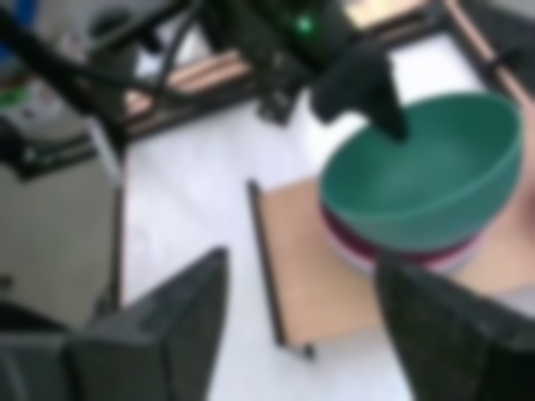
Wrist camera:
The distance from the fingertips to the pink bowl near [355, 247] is 9.7 in.
